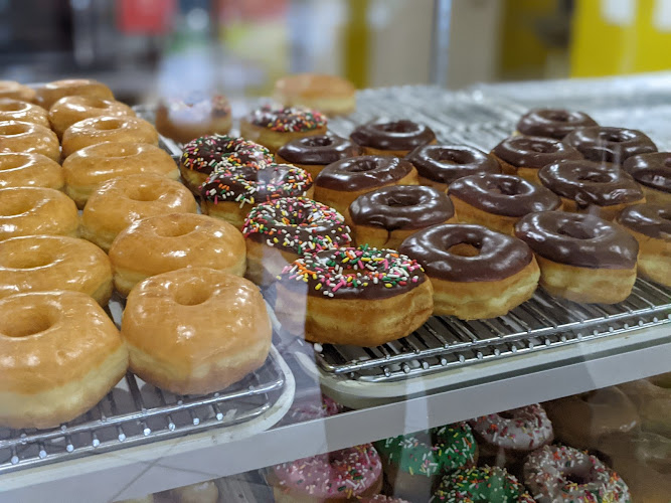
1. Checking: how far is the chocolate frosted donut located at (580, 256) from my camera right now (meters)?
0.734
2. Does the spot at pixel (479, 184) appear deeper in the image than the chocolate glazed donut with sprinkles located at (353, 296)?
yep
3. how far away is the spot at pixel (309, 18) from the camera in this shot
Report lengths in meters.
0.836
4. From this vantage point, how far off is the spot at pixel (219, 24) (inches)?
30.3
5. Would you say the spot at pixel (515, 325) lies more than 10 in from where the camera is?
yep
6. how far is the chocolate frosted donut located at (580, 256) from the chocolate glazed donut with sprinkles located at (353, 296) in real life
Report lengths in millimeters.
160
